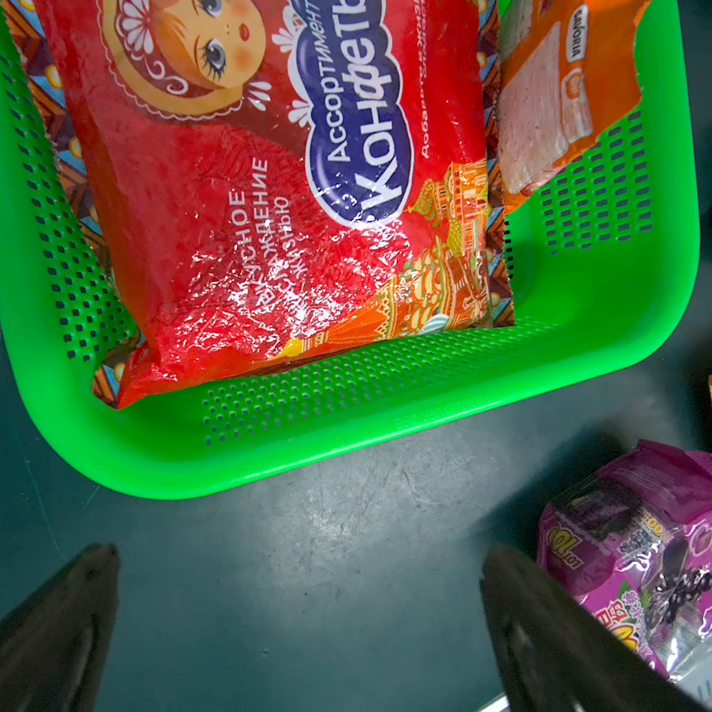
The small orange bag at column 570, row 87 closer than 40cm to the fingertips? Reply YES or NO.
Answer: YES.
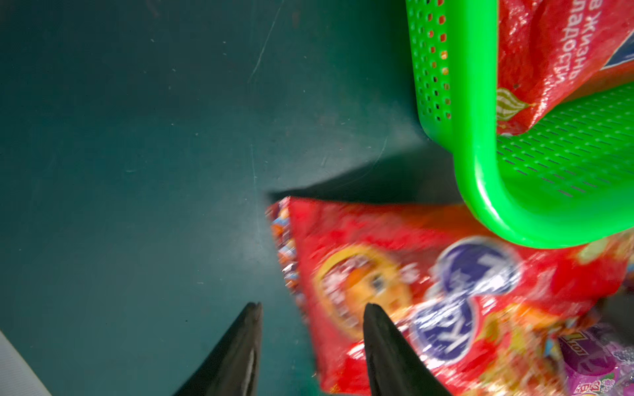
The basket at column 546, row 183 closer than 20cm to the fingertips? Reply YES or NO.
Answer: YES.
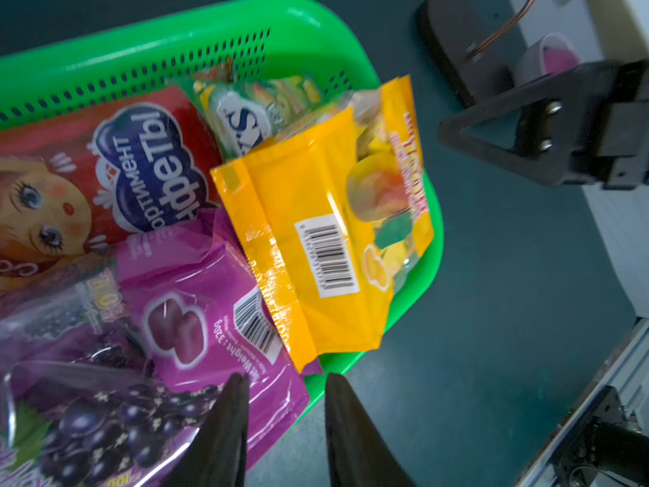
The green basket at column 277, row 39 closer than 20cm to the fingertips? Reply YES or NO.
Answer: NO.
